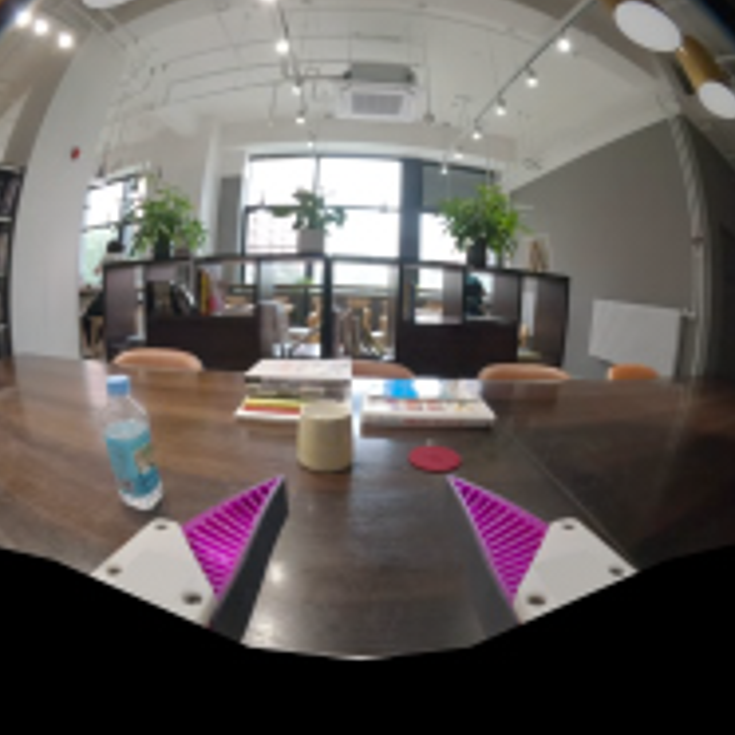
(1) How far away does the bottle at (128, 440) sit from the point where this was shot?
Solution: Roughly 1.1 feet.
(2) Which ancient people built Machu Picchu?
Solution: The Inca
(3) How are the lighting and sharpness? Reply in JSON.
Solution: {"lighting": "bright windows and ceiling spotlights", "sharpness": "soft, low detail"}
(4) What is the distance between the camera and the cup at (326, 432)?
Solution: Roughly 1.6 feet.
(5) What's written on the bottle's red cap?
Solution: The bottle's cap is blue, not red, and no writing on it can be made out.
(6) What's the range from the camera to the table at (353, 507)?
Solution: Roughly 1.4 feet.
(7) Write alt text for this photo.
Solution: A gripper with two magenta-lined fingers faces a dark wooden table holding a bottle, a cup, books and a red disc.
